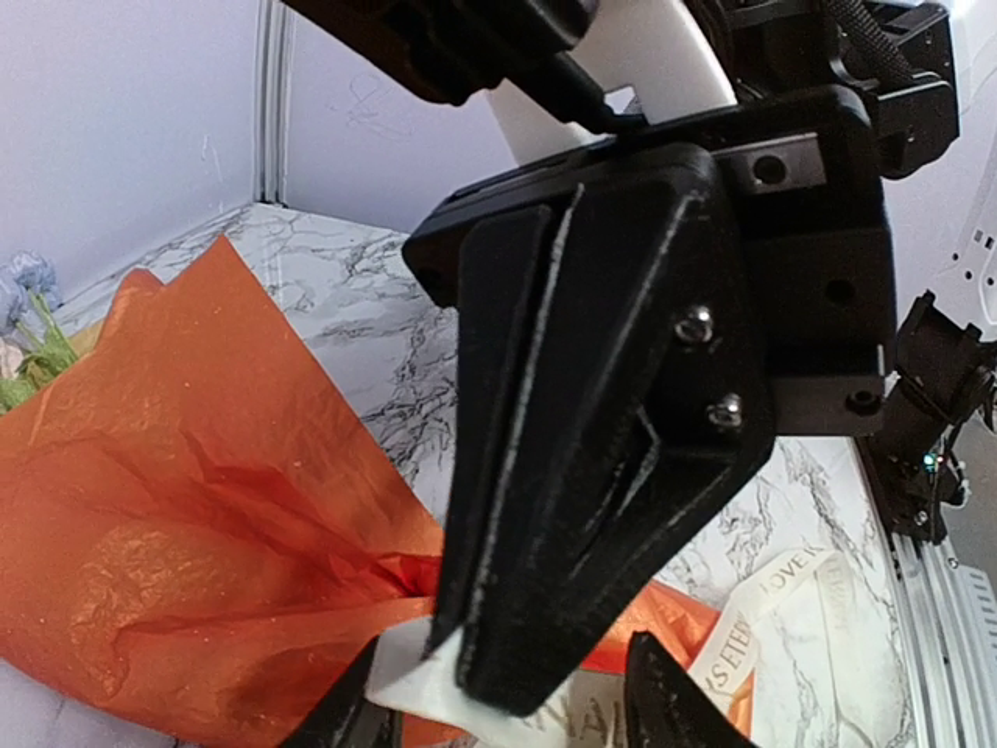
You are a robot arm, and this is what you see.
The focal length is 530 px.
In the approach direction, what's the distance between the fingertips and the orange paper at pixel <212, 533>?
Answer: 88 millimetres ahead.
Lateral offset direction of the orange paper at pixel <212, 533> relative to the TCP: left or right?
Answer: Left!
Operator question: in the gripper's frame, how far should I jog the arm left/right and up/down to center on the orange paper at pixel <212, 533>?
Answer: Shift 127 millimetres left and 52 millimetres down.
